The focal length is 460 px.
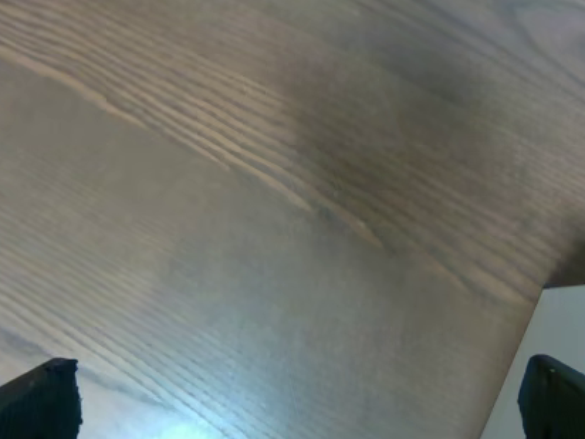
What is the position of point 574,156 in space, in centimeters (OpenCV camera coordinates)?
(23.7, -5.3, 38.6)

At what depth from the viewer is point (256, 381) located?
0.345 m

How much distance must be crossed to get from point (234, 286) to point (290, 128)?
13.8cm

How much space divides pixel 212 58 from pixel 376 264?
224mm

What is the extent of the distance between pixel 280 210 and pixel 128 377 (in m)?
0.171

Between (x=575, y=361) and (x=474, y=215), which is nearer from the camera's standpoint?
(x=575, y=361)

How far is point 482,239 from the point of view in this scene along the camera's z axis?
37.0cm

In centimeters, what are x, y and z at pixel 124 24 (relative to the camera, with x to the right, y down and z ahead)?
(-14.9, -17.2, 40.5)

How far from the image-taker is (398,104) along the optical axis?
393 mm

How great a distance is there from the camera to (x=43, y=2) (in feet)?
1.340

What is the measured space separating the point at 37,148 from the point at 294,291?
243 millimetres

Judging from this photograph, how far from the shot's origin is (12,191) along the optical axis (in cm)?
37.2

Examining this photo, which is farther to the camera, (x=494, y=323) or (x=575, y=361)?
(x=494, y=323)

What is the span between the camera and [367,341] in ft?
1.155

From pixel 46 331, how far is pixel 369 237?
261mm

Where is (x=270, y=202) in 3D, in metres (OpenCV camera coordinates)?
(-0.018, -0.014, 0.373)

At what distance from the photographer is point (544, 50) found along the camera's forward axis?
15.99 inches

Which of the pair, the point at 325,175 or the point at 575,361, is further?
the point at 325,175

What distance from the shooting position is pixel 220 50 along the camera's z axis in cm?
40.1

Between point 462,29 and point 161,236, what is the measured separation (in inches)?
12.49

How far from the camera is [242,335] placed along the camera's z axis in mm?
352

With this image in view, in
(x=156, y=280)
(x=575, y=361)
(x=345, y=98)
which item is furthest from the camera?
(x=345, y=98)

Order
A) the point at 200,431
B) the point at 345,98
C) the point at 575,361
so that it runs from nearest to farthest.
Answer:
the point at 575,361, the point at 200,431, the point at 345,98
